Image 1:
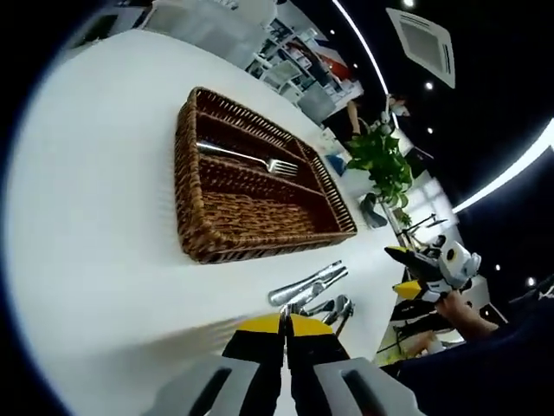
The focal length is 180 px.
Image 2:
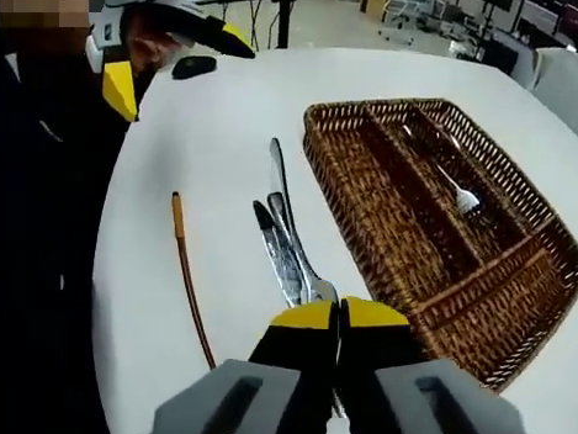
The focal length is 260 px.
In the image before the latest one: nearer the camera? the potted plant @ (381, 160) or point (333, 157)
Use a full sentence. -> Comparing the potted plant @ (381, 160) and point (333, 157), the smaller distance from the camera belongs to the potted plant @ (381, 160).
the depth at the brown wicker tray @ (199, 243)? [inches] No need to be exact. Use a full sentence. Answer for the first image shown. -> The distance from the camera to the brown wicker tray @ (199, 243) is 5 inches.
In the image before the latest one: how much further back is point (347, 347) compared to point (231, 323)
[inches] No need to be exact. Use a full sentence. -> Point (347, 347) is more remote from the camera than point (231, 323) by 4 inches.
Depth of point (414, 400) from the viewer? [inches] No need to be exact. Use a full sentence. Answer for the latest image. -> Point (414, 400) has a depth from the camera of 2 inches.
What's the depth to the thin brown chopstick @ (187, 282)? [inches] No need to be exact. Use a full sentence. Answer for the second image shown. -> The thin brown chopstick @ (187, 282) sits 9 inches from the camera.
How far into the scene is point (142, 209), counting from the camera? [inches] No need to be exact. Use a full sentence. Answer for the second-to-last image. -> The camera's distance to point (142, 209) comes out to 5 inches.
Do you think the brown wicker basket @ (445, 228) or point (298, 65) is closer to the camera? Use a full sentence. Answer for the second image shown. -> Of the brown wicker basket @ (445, 228) and point (298, 65), the shallower in depth is the brown wicker basket @ (445, 228).
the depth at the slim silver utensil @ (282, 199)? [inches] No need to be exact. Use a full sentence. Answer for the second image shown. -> The distance between the lens and the slim silver utensil @ (282, 199) is 11 inches.
